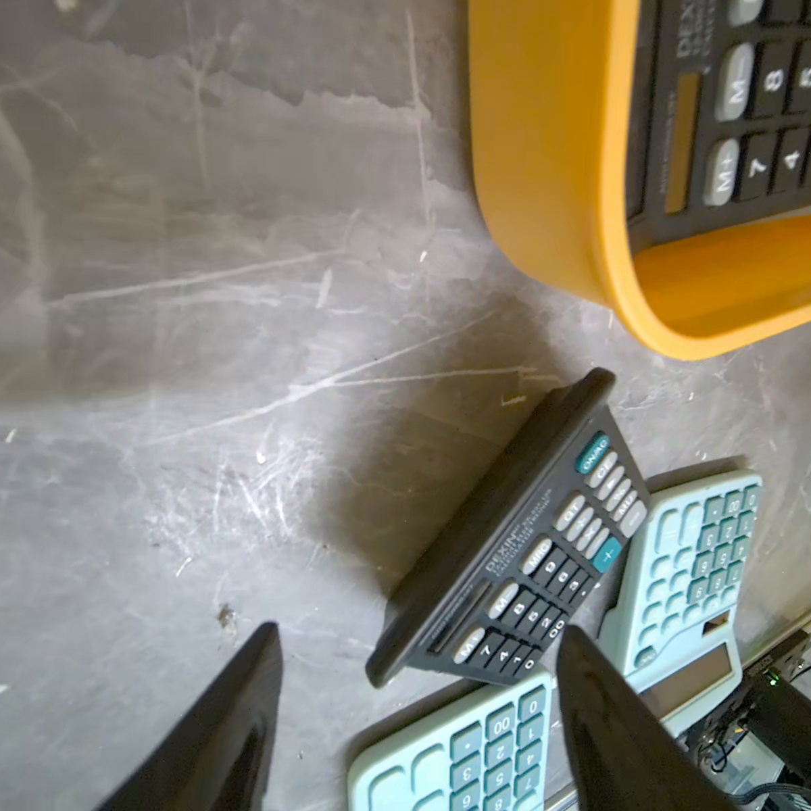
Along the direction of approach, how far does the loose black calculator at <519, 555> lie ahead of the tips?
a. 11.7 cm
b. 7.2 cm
b. 7.2 cm
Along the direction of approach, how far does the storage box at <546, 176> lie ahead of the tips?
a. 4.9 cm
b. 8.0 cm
a. 4.9 cm
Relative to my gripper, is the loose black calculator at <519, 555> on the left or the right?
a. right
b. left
a. right
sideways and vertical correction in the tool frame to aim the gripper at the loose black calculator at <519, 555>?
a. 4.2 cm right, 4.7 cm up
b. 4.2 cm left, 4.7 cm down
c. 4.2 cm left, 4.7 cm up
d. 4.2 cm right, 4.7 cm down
d. 4.2 cm right, 4.7 cm down
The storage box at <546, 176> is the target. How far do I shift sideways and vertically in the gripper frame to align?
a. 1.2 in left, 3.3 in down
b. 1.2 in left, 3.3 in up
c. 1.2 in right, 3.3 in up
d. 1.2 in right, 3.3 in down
c. 1.2 in right, 3.3 in up
